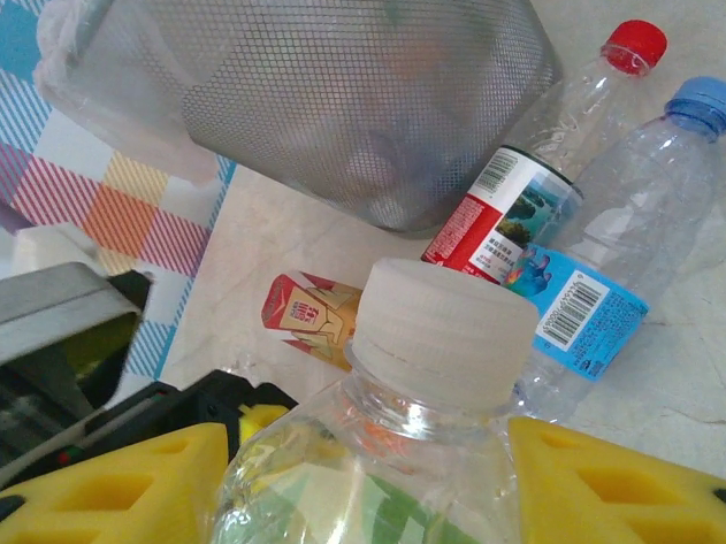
**Question:** How far is the spot at (529, 380) from where the picture was taken?
**Answer:** 23.5 centimetres

**Question:** Need to know how much deeper the spot at (39, 332) is than the spot at (270, 528).
**Answer:** 2.2 centimetres

**Question:** Based on this photo, what's the distance between the spot at (583, 305) and the spot at (529, 380)?
**Answer:** 4.7 centimetres

**Question:** How far does the spot at (583, 305) lie from the point of view of this shot?
**Answer:** 22.0 centimetres

**Question:** Give the depth of the spot at (552, 329) relative to the camera.
**Answer:** 22.3 centimetres

**Question:** Tell me the distance from the camera to the spot at (725, 382).
**Answer:** 22.3 centimetres

**Question:** depth of the spot at (112, 373)
**Answer:** 13.7 centimetres

**Question:** distance from the spot at (112, 373) to the spot at (39, 332)?
**Answer:** 3.8 centimetres

